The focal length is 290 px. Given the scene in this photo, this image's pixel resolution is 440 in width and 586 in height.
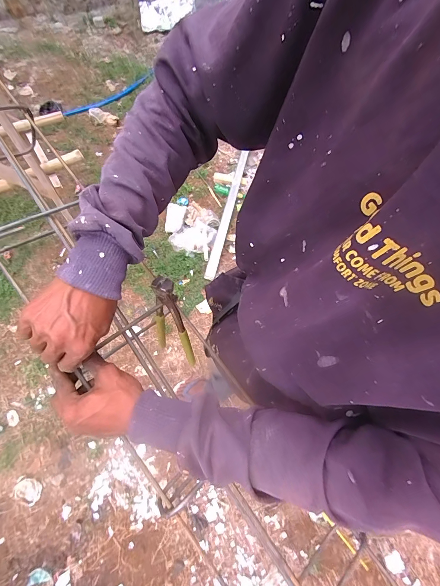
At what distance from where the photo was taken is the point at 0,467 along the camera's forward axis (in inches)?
41.60

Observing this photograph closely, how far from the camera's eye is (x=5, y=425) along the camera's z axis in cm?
116.0

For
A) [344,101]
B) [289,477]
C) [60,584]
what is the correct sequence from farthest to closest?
[60,584] → [289,477] → [344,101]

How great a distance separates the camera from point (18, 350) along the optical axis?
1351 millimetres

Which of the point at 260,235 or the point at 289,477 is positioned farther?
the point at 260,235

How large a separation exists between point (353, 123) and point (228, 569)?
1.33 meters

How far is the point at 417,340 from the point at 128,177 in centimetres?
29.4

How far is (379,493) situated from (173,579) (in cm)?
110.8

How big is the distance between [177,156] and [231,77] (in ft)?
0.30

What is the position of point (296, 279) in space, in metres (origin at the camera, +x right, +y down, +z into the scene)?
(0.068, -0.012, 0.255)

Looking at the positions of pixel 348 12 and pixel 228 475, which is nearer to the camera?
pixel 348 12

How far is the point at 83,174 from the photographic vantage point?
6.543 ft

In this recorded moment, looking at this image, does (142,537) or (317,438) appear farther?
(142,537)

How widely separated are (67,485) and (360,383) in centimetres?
122.2

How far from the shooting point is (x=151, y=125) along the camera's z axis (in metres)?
0.29

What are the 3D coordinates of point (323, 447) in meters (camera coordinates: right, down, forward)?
(0.093, 0.139, 0.257)

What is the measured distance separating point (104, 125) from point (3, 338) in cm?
170.1

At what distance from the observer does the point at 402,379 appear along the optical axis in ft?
0.65

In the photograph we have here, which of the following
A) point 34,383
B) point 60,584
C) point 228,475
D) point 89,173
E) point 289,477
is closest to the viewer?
point 289,477

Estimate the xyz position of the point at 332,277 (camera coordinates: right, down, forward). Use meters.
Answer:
(0.080, -0.011, 0.204)

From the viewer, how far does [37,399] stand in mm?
1222

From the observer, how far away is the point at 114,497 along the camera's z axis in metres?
1.03

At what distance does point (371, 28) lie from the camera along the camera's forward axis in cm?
17.3
